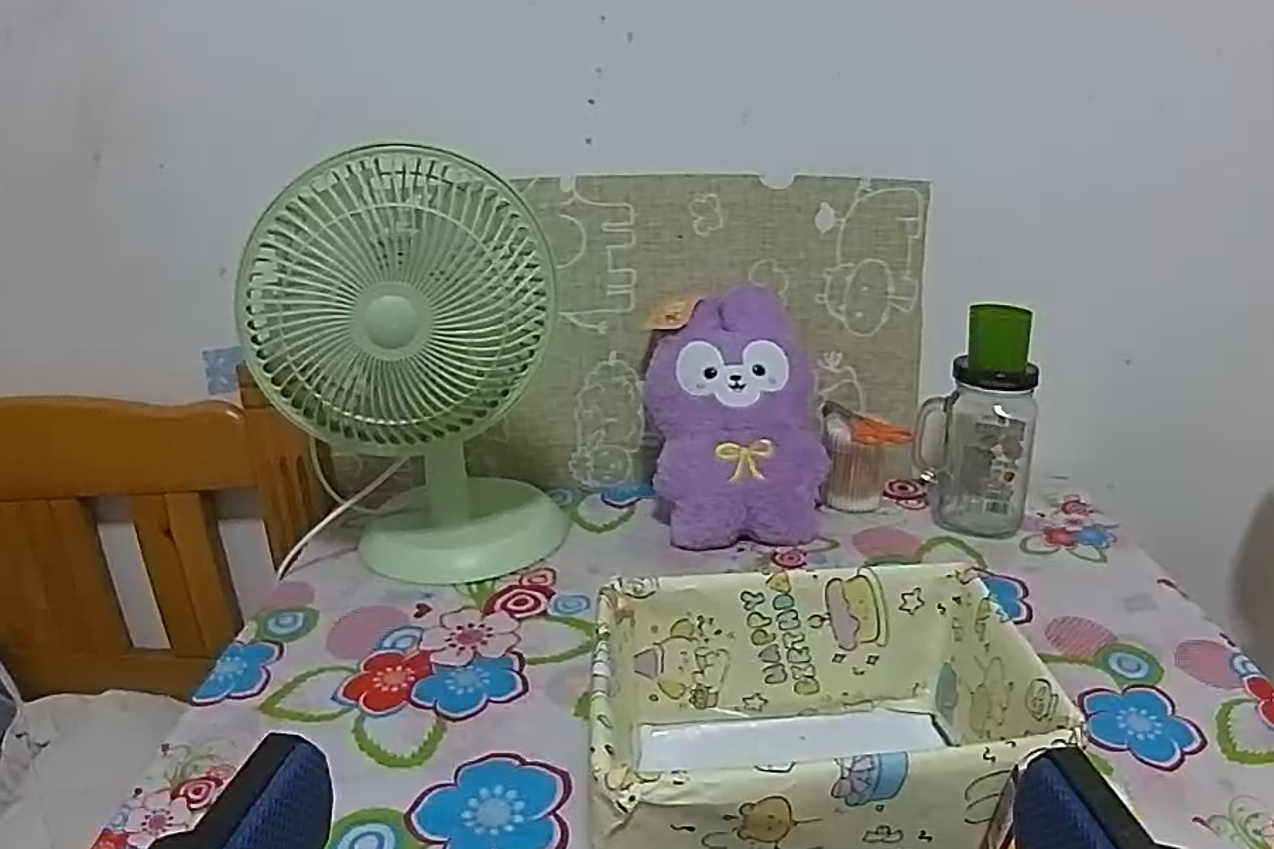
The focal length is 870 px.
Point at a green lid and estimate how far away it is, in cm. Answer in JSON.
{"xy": [993, 324], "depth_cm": 63.8}
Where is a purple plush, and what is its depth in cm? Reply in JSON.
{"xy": [726, 382], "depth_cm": 68.4}
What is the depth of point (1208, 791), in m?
0.388
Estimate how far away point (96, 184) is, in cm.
67.2
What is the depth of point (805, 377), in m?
0.710
